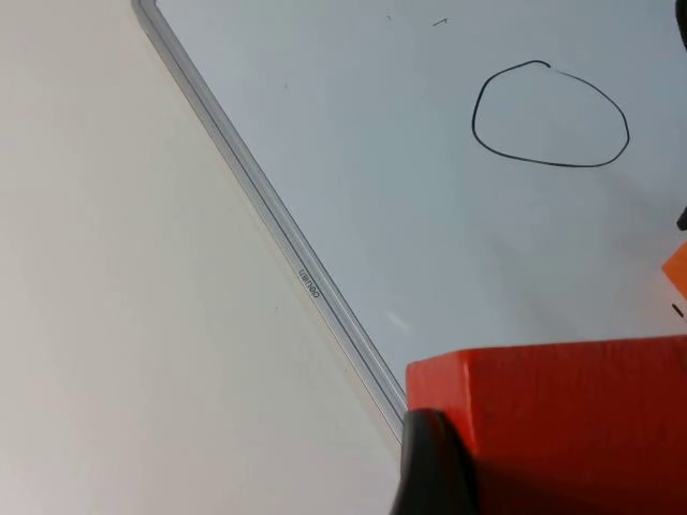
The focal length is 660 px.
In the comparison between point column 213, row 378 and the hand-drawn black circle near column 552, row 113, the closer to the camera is point column 213, row 378.
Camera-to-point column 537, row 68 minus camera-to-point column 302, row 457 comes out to 11.4 centimeters.
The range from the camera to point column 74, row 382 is 39.8 centimeters.
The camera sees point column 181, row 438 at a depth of 38.2 centimeters.
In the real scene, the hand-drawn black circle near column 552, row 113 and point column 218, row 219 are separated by 24.7 centimeters, point to point.
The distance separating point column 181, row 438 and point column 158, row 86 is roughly 26.6 centimeters.
